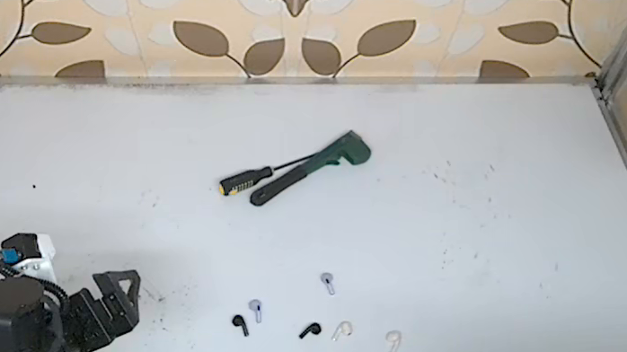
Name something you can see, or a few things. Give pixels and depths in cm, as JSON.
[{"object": "black yellow screwdriver", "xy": [228, 187], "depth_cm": 105.1}, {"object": "green pipe wrench", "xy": [351, 148], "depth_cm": 110.9}]
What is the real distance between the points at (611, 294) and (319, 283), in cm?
42.1
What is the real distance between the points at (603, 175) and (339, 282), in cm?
49.1
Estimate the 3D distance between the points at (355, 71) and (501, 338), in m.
0.546
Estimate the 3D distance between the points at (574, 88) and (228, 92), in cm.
63.7
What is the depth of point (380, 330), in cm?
91.2
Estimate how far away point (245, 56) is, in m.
1.225
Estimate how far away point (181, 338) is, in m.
0.921
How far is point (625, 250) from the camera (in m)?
1.001
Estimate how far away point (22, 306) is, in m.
0.580
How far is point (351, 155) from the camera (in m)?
1.106
